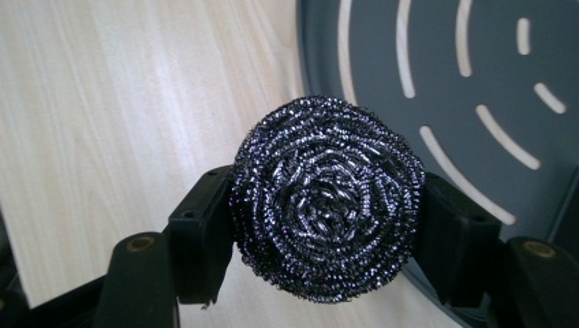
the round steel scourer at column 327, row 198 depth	6.6 centimetres
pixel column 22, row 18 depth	21.9 centimetres
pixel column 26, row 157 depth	21.6 centimetres
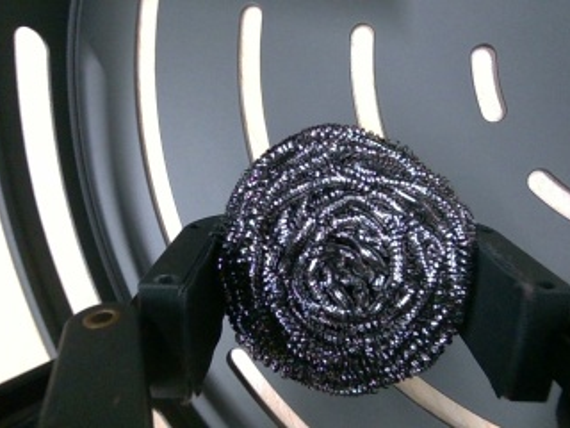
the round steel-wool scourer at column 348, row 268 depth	6.7 centimetres
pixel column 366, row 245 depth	6.5 centimetres
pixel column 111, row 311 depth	6.8 centimetres
